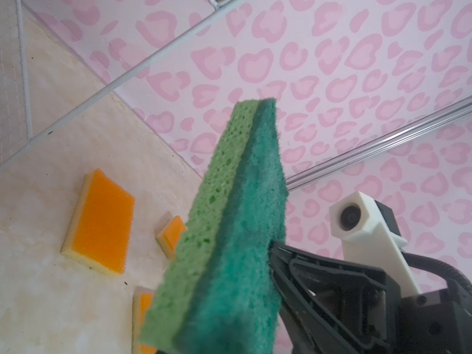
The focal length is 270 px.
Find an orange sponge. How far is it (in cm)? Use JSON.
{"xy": [97, 239], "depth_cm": 30.7}
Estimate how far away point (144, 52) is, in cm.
47.0
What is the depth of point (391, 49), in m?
0.563
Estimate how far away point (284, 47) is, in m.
0.514
